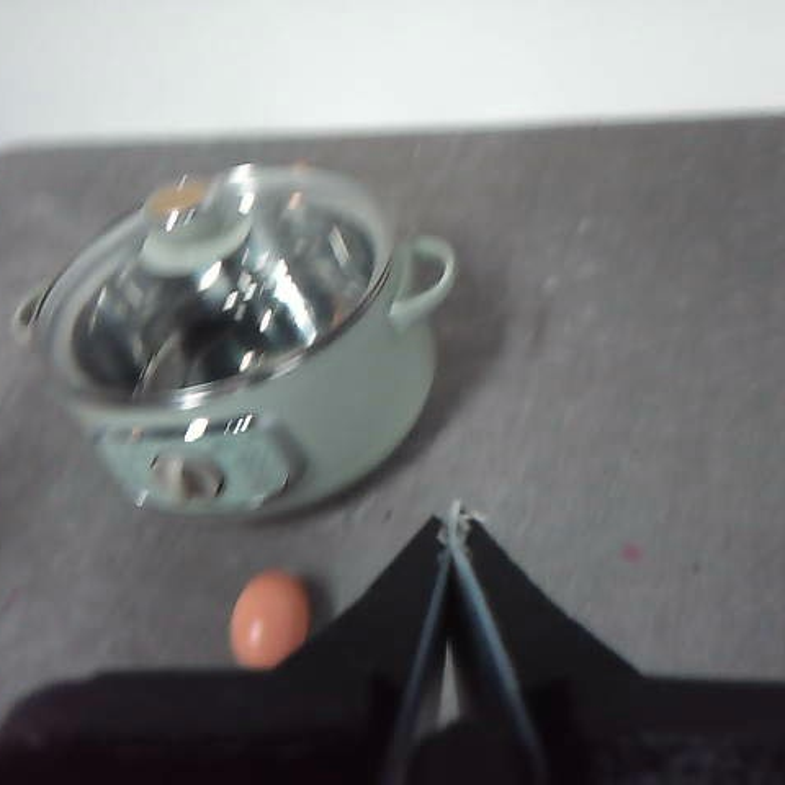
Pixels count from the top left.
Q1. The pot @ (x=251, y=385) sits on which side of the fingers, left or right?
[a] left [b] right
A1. [a]

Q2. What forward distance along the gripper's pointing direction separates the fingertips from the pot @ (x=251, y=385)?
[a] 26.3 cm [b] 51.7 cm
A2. [a]

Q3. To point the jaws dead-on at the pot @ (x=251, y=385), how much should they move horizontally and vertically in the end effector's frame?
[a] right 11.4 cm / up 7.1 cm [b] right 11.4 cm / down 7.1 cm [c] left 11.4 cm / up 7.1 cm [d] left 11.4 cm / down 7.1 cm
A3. [d]

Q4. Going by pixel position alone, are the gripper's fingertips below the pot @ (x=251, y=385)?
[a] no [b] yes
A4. [b]

